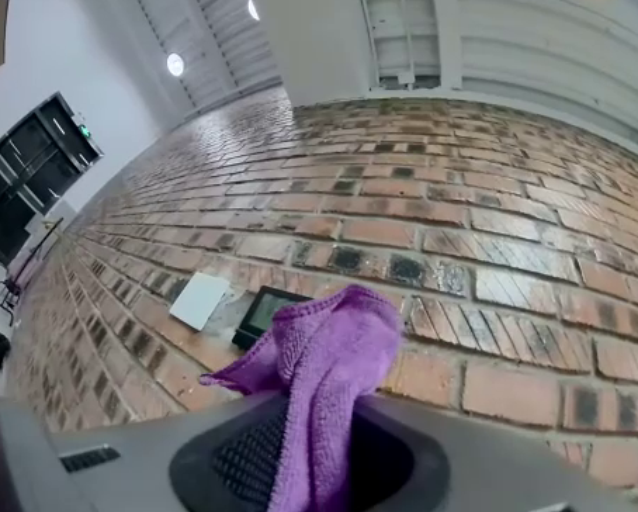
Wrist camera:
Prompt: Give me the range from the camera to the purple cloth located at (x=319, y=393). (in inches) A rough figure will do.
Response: Roughly 3in

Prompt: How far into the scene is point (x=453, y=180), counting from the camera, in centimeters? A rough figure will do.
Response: Roughly 36cm

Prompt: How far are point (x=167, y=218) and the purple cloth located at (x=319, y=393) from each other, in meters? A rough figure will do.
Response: Roughly 0.72m

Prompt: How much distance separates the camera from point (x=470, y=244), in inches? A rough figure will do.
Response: Roughly 10in

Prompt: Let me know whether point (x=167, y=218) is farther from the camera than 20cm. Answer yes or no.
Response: Yes

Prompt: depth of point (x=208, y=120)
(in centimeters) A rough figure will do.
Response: Roughly 221cm

